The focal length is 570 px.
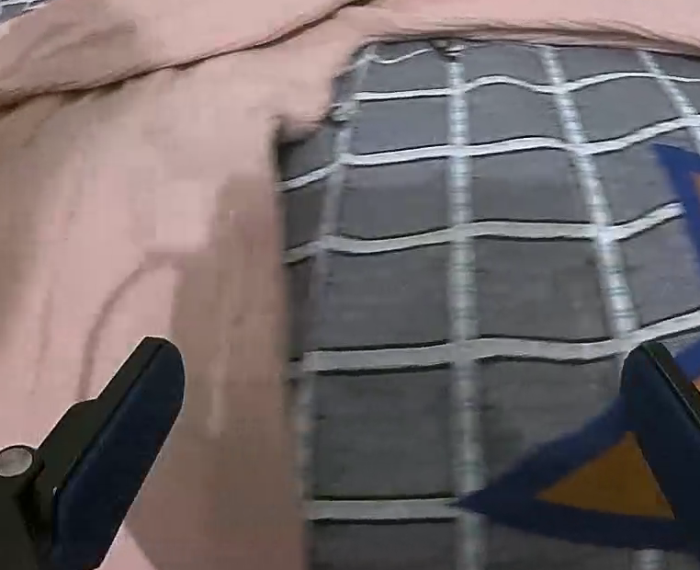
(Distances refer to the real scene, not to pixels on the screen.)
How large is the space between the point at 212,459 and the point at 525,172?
126mm

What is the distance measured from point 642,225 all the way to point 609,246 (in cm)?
1.3

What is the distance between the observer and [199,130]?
0.21 meters

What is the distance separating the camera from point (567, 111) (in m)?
0.19

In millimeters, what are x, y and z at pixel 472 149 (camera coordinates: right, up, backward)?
(41, 45, -184)

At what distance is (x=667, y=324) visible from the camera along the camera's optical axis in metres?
0.12

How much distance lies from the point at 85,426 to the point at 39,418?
0.09m

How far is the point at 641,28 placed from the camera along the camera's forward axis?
0.20 metres

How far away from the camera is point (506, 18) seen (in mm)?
227

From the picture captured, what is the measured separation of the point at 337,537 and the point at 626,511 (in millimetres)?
68

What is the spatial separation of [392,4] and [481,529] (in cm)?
24.4

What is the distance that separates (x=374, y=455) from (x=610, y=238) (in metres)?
0.09

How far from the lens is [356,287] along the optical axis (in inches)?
6.26

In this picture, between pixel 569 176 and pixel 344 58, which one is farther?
pixel 344 58

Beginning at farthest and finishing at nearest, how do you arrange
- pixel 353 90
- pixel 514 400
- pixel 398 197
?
pixel 353 90, pixel 398 197, pixel 514 400

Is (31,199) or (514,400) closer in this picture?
(514,400)

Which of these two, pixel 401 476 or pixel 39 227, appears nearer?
pixel 401 476

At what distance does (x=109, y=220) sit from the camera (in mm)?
182

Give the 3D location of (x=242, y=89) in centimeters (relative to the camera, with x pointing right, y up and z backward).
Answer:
(-4.9, 8.4, -23.5)

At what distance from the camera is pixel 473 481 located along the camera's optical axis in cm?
12.8

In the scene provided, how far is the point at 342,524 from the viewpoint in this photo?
0.434 ft

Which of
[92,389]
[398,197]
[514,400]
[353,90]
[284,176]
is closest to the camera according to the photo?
[514,400]

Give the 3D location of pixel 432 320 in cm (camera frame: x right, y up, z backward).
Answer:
(2.1, -0.9, -14.8)
